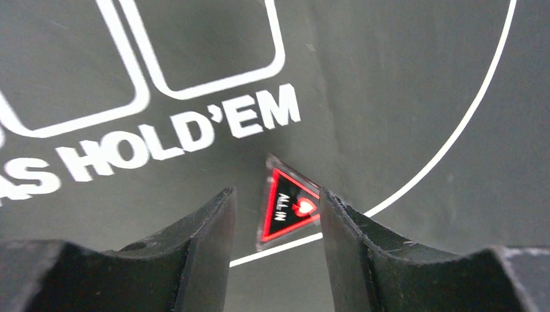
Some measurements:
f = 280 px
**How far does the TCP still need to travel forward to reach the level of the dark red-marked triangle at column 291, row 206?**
About 27 millimetres, forward only.

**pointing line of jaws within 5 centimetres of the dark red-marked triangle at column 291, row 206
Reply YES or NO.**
YES

